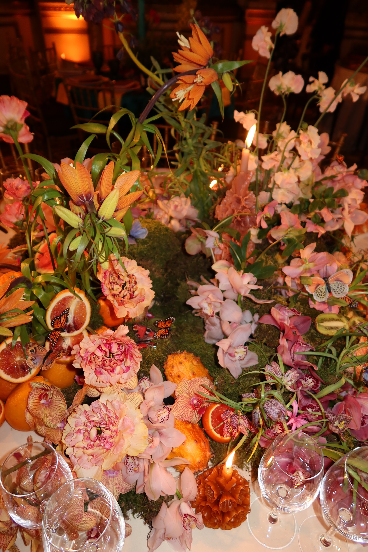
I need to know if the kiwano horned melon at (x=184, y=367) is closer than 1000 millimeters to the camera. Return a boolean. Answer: True
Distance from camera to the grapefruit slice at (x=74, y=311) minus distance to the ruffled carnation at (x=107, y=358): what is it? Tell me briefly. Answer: 107 millimeters more distance.
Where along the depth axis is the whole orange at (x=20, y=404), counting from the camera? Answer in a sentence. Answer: The whole orange at (x=20, y=404) sits about 709 millimeters away.
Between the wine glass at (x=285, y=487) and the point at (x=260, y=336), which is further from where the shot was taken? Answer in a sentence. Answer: The farther one is the point at (x=260, y=336).
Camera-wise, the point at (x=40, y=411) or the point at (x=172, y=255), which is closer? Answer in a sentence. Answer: The point at (x=40, y=411) sits closer.
